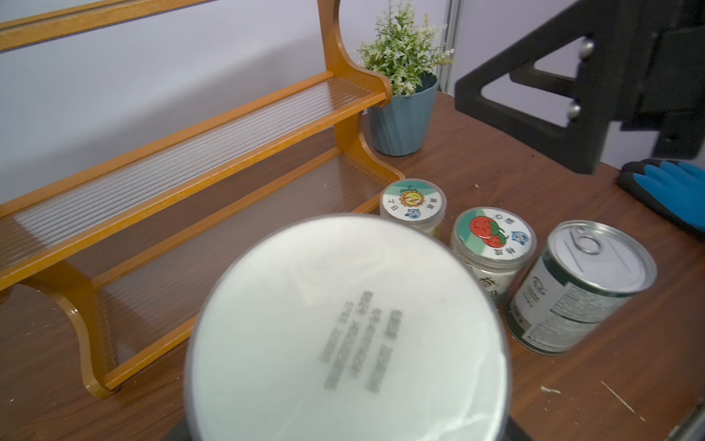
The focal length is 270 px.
[request] Locate the red-fruit jar and estimate the distance from the camera (cm). Write n/a for anything that's not in the picture.
[reply] (493, 241), 30 centimetres
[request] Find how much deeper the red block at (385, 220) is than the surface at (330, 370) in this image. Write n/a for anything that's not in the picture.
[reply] n/a
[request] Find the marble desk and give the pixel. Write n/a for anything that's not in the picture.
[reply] n/a
[request] Locate a silver can and estimate the distance from the camera (cm). Write n/a for anything that's not in the picture.
[reply] (582, 281), 22 centimetres
